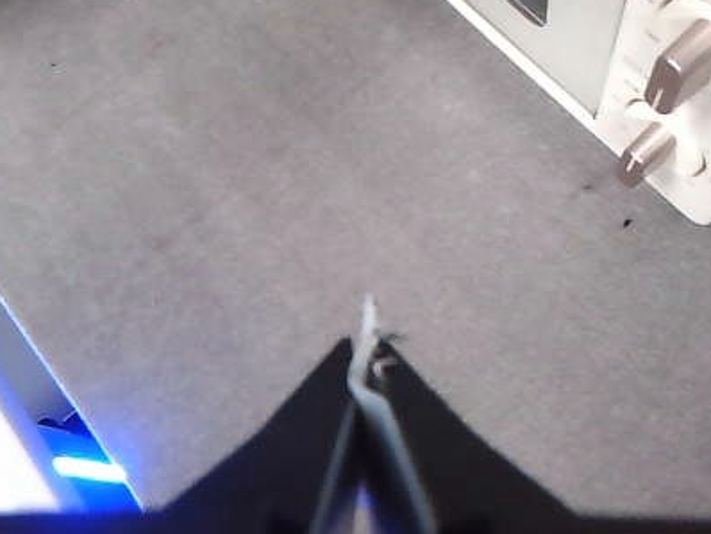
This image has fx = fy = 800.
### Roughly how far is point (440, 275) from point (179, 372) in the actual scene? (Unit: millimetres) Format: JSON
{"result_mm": 135}

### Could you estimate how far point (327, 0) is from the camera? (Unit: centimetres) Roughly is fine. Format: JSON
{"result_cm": 43}

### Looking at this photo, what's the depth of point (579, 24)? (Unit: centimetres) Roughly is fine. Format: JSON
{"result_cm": 29}

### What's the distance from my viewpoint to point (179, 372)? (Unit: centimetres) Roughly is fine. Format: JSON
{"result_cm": 40}

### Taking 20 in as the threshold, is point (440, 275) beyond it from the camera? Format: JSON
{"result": false}

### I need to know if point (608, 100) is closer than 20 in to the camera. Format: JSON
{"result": true}

